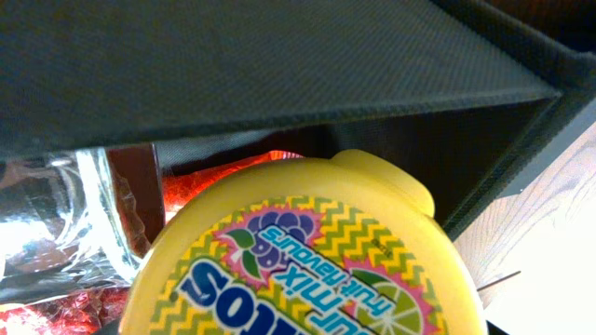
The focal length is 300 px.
hey which is further back, the spot at column 552, row 293 or the spot at column 183, row 190
Answer in a sentence. -> Of the spot at column 552, row 293 and the spot at column 183, row 190, the more distant from the viewpoint is the spot at column 552, row 293.
quick q: the spot at column 443, row 204 under 15 cm from the cam? Reply YES or NO. -> YES
Is the distance from the camera to the spot at column 503, row 253 greater than the distance to the spot at column 168, row 249? Reply YES or NO. -> YES
How far is the spot at column 380, row 205 from me, looking through this camera? [cm] Answer in a sentence. -> Measured from the camera, the spot at column 380, row 205 is 6.2 cm away.
How far from the spot at column 503, row 253 is the spot at column 443, row 204? [cm] Answer in a sentence. -> The direct distance between the spot at column 443, row 204 and the spot at column 503, row 253 works out to 53.0 cm.
